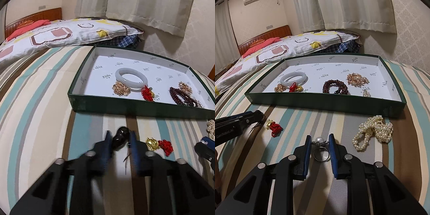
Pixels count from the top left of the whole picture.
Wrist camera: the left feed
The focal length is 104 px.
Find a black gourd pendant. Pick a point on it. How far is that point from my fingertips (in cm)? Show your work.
Where the fingertips would meet: pixel (120, 135), depth: about 13.1 cm
Black gourd pendant: pixel (120, 139), depth: about 11.7 cm
Ahead = object depth - fingertip depth = 11.7 - 13.1 = -1.4 cm
Right of the fingertips: about -0.1 cm
Down from the fingertips: about 0.0 cm
Distance = sqrt(ahead^2 + right^2 + down^2) = sqrt((-1.4)^2 + (-0.1)^2 + 0.0^2) = 1.4 cm
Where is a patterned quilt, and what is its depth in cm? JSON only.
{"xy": [53, 37], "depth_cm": 37.9}
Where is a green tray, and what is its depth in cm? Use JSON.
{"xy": [137, 109], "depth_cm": 14.4}
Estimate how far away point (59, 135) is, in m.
0.115
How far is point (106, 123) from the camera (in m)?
0.141
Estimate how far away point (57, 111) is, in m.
0.137
